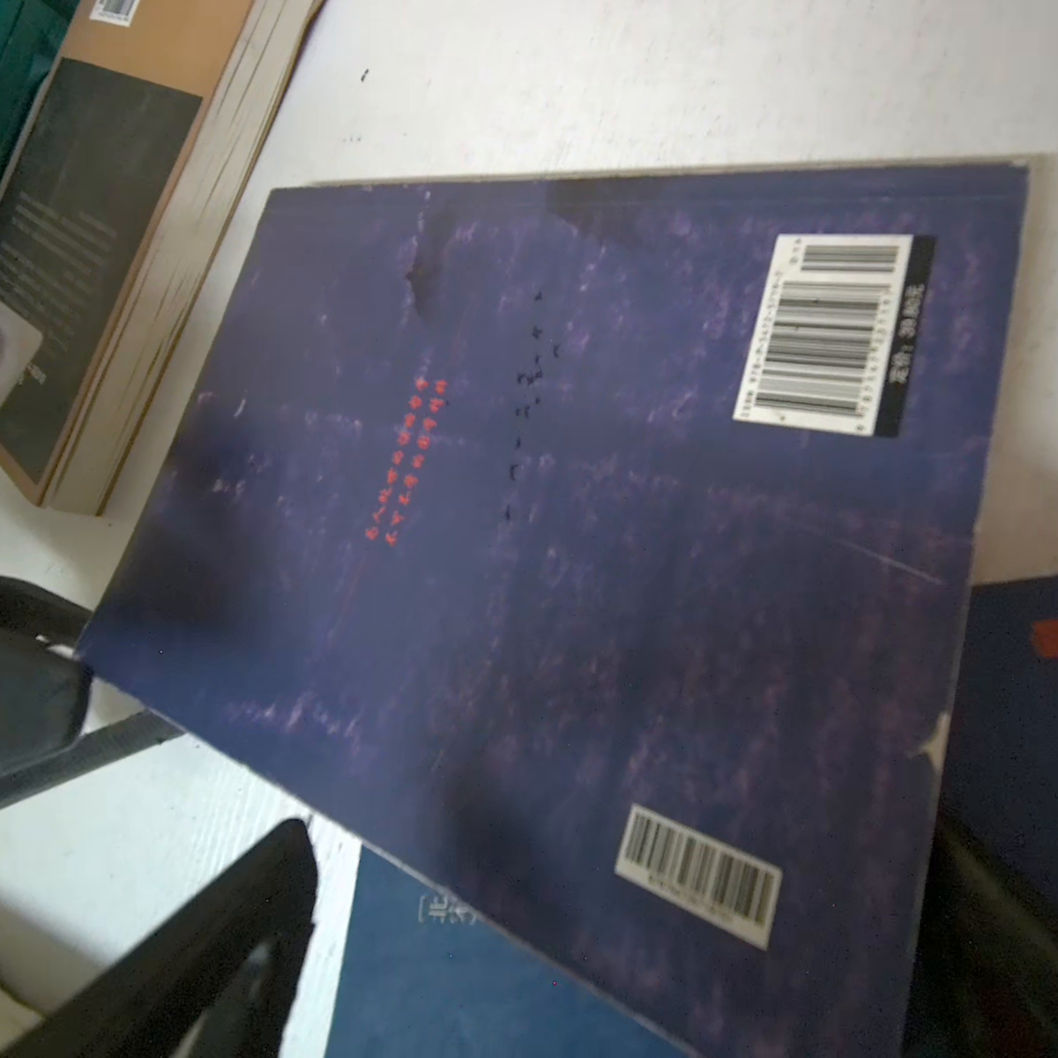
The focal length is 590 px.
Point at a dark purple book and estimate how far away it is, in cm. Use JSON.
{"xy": [566, 548], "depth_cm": 12.0}
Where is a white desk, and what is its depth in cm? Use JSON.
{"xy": [654, 81], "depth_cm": 15.3}
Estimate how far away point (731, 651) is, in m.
0.104
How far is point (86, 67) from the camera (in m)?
0.252
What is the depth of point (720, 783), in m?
0.101
